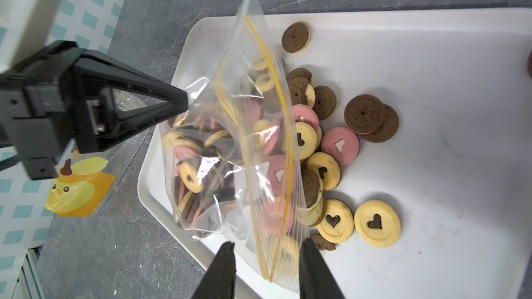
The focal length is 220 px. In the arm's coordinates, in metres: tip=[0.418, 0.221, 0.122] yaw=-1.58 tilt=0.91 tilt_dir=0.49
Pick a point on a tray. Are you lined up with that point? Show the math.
Tray: at (463, 170)
Where the gripper would land if lowered vertically: (327, 237)
Error right in the picture ≈ 0.093 m
Error up in the picture ≈ 0.044 m
Picture right, in the arm's axes = (cos(yaw), sin(yaw)) = (cos(-1.58), sin(-1.58)) = (-0.009, -1.000)
Picture up, in the arm's axes = (-sin(yaw), cos(yaw)) = (1.000, -0.009)
Move = error right × picture right + error up × picture up = 0.093 × (-0.009, -1.000) + 0.044 × (1.000, -0.009) = (0.043, -0.093) m
New position = tip + move = (0.418, 0.221) + (0.043, -0.093) = (0.461, 0.128) m
Length of the move = √(0.043² + (-0.093)²) = 0.102 m
Lined up (within 0.02 m)? 0.102 ≥ 0.02, so no
